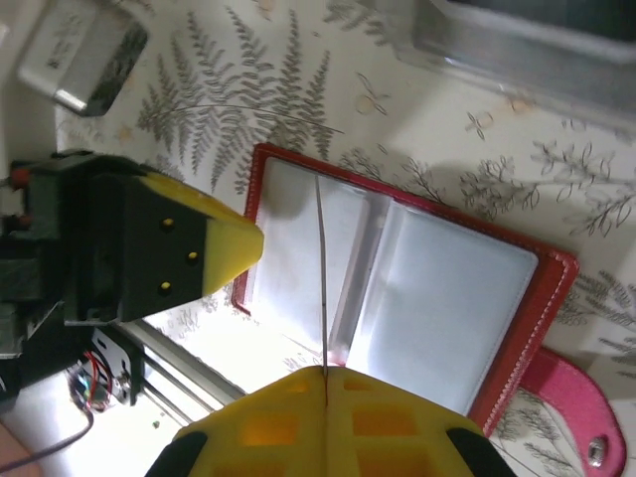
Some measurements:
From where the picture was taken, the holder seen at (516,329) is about 0.153 m away.
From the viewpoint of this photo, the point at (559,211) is 0.142 m away.
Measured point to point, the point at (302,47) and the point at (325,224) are 0.085 m apart.
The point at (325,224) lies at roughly 0.191 m from the camera.
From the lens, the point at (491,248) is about 0.150 m away.
